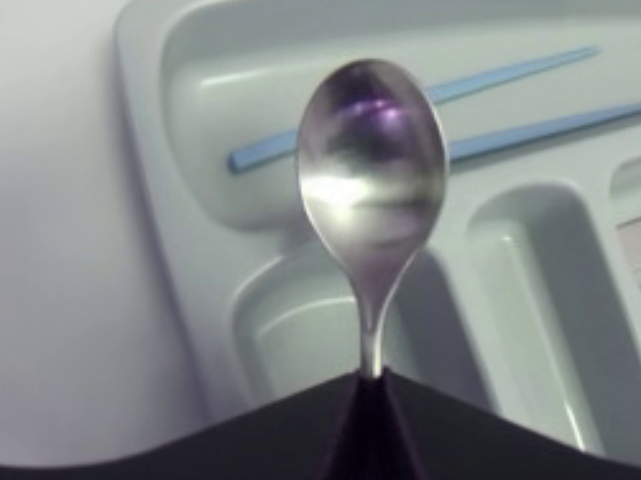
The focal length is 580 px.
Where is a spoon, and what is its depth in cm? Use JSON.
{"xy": [369, 131], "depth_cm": 10.9}
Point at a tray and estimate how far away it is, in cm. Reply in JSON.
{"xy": [563, 338], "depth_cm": 18.4}
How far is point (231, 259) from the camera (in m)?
0.141
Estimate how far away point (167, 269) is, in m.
0.139
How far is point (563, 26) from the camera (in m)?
0.246
